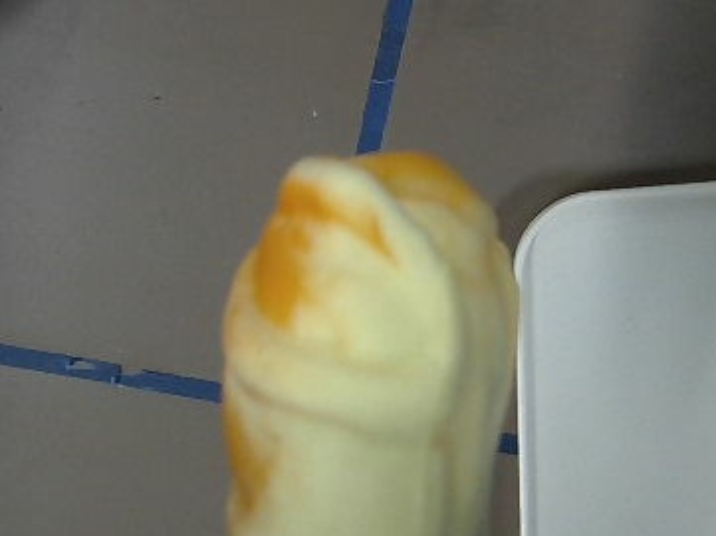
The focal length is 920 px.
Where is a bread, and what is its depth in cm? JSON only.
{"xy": [369, 334], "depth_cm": 15.1}
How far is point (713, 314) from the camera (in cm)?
41.2
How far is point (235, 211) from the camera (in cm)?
40.3
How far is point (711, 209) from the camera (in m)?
0.40
